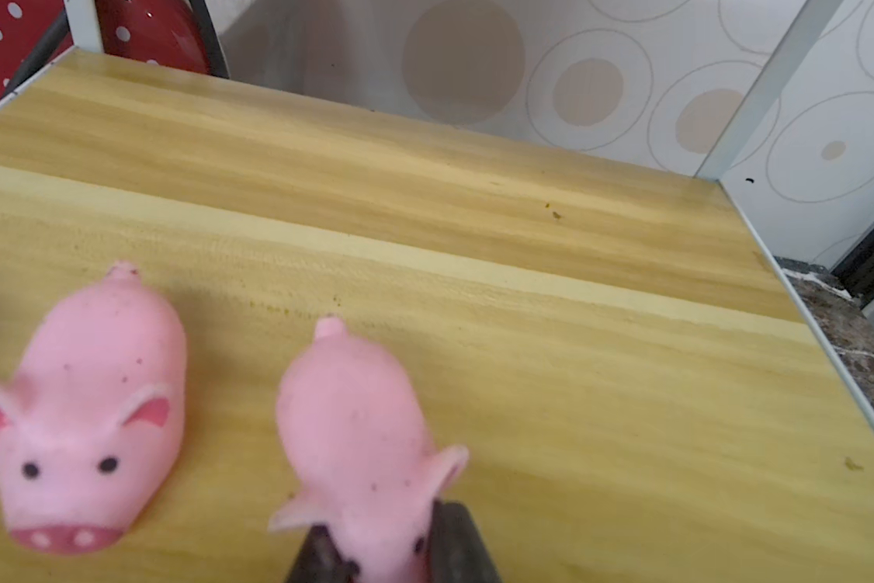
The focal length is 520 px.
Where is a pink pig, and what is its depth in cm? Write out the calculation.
Position in the image: (84, 418)
Edge pixels: (28, 344), (152, 495)
Size in the image = √((152 − 28)² + (495 − 344)²) = 195 px
True size ≈ 3.5 cm
Distance from the camera = focal length × true size ÷ size in the image = 520 × 3.5 ÷ 195 = 9.3 cm
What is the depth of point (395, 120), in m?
0.224
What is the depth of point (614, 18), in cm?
41.5
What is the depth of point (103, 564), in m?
0.095
